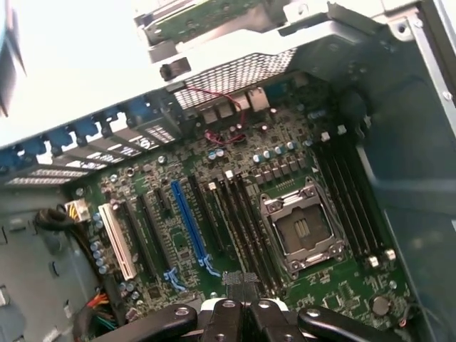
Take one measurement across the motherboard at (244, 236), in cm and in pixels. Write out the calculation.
True size ≈ 31.2 cm
Opposite edges: (116, 285), (369, 189)
Size in pixels = √((369 − 116)² + (285 − 189)²) = 271 px
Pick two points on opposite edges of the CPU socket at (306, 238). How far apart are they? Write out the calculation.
True size ≈ 8.5 cm
Opposite edges: (290, 193), (316, 263)
Size in pixels = √((316 − 290)² + (263 − 193)²) = 75 px
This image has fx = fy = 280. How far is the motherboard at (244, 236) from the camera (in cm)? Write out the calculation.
Depth = focal length × true size / size in pixels = 280 × 31.2 / 271 = 32.2 cm
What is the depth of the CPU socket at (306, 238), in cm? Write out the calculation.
Depth = focal length × true size / size in pixels = 280 × 8.5 / 75 = 31.7 cm
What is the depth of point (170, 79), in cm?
17.5
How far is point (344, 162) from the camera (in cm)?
32.5
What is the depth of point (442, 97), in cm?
17.8
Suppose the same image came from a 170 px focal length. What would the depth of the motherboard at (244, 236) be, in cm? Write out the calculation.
Depth = focal length × true size / size in pixels = 170 × 31.2 / 271 = 19.6 cm
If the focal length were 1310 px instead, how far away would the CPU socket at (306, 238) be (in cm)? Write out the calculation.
Depth = focal length × true size / size in pixels = 1310 × 8.5 / 75 = 148.5 cm
